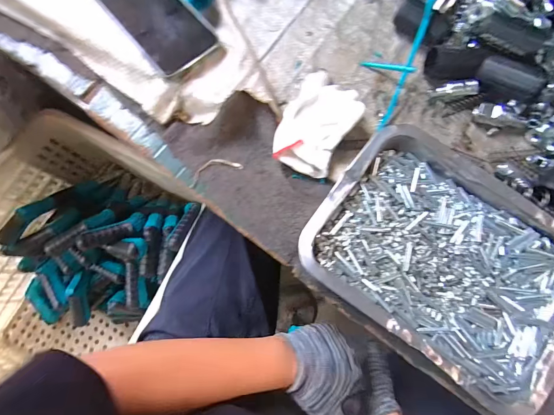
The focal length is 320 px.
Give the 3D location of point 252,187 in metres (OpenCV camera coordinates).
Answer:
(-0.027, -0.022, 0.348)

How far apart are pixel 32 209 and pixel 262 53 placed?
627 millimetres

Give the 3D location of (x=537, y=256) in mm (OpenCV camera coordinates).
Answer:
(255, 48, 319)

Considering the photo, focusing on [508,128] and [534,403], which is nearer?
[534,403]

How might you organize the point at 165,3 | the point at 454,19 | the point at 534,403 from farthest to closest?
the point at 454,19 > the point at 165,3 > the point at 534,403

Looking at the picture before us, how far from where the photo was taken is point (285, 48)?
39.0 cm

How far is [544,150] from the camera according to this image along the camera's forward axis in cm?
35.4

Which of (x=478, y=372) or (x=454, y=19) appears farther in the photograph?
(x=454, y=19)

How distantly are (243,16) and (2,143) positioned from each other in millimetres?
557

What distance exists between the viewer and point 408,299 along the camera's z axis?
31.8cm

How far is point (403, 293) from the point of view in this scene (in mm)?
319

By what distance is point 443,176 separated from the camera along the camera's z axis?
34.0cm

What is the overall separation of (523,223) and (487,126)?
0.387 ft

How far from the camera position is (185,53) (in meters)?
0.33

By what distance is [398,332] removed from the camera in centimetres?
29.5

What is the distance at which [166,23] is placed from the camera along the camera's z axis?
0.34 meters

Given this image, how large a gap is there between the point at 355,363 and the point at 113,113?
41.2 cm

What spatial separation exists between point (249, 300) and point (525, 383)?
0.31 m

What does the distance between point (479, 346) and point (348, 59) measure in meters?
0.34

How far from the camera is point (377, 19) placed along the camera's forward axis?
0.40 m

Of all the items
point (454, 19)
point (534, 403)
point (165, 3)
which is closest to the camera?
point (534, 403)

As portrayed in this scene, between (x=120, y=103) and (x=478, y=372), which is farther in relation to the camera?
(x=120, y=103)

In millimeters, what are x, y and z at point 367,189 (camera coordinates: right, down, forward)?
(96, -19, 339)
